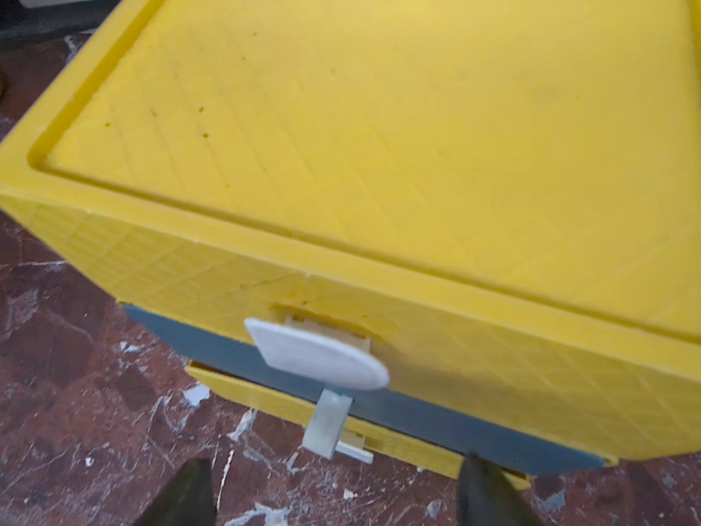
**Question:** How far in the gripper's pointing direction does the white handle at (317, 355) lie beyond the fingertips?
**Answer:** about 0.9 inches

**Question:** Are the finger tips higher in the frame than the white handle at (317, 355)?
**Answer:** no

